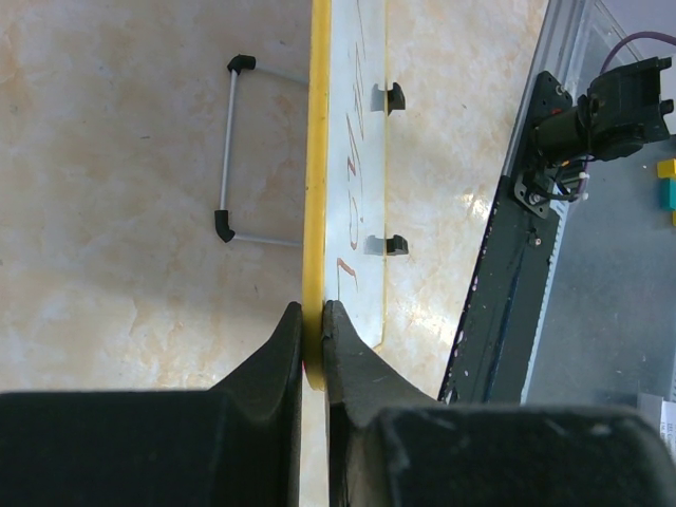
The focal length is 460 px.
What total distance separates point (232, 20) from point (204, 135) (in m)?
0.11

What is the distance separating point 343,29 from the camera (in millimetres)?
180

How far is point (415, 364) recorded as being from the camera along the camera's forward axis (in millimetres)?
462

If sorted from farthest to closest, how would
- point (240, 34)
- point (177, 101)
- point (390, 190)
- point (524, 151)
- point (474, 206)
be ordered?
point (524, 151) > point (474, 206) > point (390, 190) > point (240, 34) > point (177, 101)

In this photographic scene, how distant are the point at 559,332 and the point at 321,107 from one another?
55.0cm

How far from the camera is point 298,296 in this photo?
39.4 cm

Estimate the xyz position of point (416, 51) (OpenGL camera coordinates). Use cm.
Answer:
(8.6, 22.1, -50.2)

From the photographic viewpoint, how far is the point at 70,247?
300 mm

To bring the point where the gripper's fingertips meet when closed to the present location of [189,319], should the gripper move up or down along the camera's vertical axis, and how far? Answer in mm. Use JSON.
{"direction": "down", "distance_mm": 31}

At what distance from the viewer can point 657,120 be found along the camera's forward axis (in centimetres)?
46.4

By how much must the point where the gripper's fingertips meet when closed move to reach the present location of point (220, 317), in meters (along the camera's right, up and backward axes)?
(-0.085, -0.031, -0.205)

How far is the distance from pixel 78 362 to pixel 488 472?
1.076 ft

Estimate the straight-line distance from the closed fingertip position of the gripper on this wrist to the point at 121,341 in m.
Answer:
0.22

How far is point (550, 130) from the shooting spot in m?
0.57

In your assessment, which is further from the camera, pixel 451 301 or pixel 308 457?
pixel 451 301

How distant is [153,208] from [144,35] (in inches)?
5.27

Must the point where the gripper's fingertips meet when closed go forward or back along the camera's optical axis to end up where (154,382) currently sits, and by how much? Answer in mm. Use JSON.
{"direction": "forward", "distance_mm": 174}

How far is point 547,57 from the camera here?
0.64 m

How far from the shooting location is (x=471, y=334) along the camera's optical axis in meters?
0.51

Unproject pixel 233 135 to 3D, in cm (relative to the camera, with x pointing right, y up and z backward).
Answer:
(-8.6, 9.7, -37.3)

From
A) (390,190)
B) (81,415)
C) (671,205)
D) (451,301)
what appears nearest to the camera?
(81,415)

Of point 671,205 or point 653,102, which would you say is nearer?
point 653,102

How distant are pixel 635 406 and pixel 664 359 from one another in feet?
0.40

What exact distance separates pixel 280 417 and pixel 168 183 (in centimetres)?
31.3

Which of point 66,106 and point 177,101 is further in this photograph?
point 177,101

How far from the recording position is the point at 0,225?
279mm

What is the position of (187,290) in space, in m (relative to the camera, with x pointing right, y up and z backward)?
(-0.114, -0.028, -0.341)
